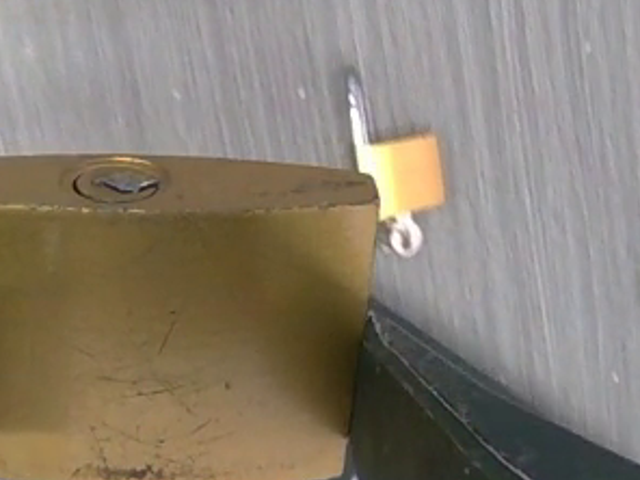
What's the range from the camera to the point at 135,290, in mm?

That's 123 millimeters.

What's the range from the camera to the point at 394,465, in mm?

That's 120 millimeters.

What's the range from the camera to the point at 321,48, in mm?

That's 398 millimeters.

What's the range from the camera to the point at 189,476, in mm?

That's 140 millimeters.

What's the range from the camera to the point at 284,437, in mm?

That's 140 millimeters.

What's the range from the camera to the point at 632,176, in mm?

That's 456 millimeters.

